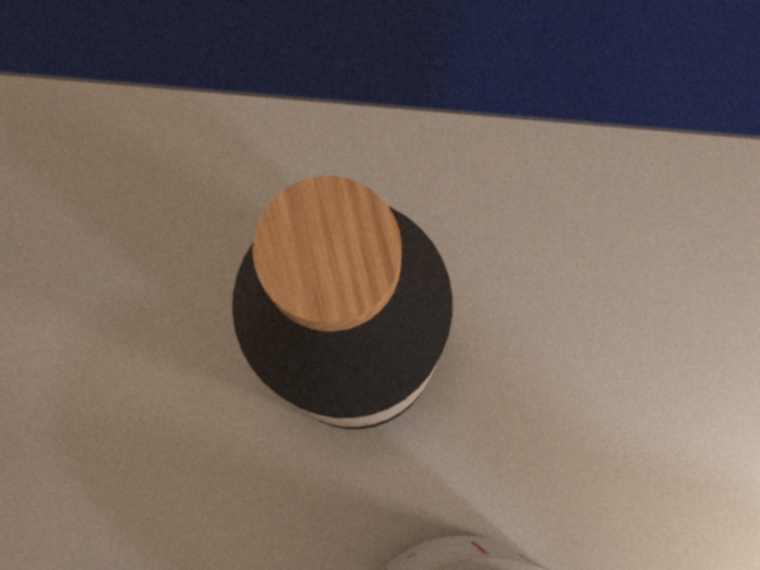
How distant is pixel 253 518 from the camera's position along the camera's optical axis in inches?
19.10

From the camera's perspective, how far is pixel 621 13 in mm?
1207

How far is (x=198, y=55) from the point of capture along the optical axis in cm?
120.4

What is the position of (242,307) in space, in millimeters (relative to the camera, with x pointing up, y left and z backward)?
(-6, 36, -345)

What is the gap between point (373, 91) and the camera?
1.198m

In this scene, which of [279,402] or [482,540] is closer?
[482,540]

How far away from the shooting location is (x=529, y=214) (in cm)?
50.0

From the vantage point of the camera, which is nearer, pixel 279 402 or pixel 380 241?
pixel 380 241

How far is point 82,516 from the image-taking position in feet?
1.593

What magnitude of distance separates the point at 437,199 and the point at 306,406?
0.169 metres

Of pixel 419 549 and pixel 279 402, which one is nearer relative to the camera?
pixel 419 549

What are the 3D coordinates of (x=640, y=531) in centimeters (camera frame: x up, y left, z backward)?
(-9.1, -9.6, -48.4)

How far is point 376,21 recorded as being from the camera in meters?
1.207

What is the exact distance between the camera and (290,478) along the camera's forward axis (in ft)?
1.598

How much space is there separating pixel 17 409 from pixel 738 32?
0.895 meters

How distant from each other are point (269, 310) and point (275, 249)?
5.9cm

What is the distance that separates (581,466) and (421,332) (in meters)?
0.174
